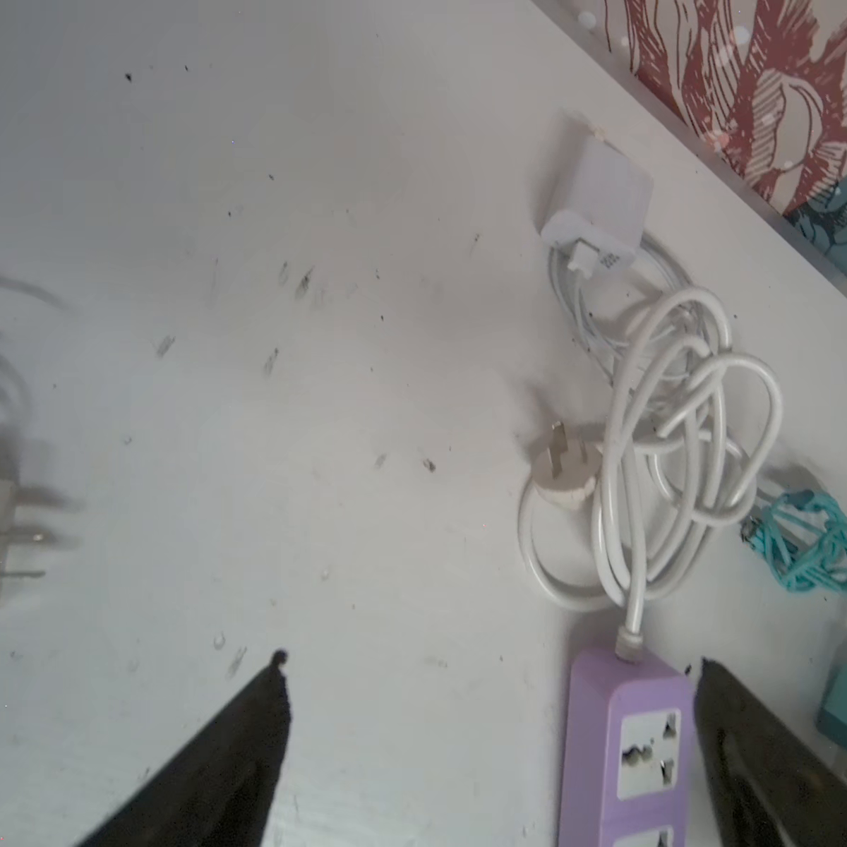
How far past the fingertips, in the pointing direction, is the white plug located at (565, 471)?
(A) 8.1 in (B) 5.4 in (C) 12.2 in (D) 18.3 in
B
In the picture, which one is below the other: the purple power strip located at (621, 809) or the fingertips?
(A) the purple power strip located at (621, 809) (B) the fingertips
A
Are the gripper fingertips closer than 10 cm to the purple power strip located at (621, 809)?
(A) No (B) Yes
A
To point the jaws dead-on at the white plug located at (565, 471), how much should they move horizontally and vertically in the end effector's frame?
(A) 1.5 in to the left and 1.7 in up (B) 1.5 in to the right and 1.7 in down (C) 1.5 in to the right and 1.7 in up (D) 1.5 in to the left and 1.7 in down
B
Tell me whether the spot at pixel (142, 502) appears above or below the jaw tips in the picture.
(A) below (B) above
B
